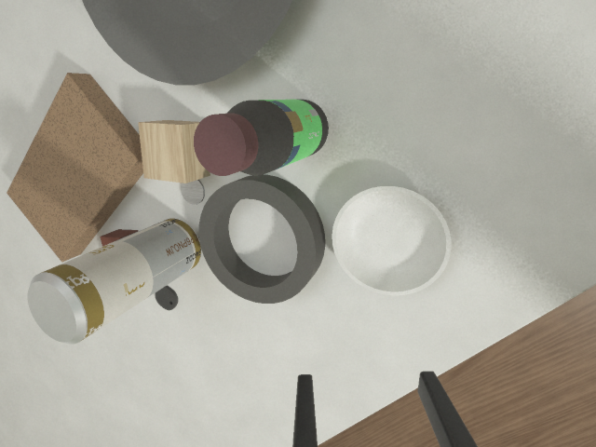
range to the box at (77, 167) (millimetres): 348
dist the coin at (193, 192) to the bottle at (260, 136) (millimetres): 163
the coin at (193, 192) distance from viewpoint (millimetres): 335
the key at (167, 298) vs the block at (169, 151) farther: key
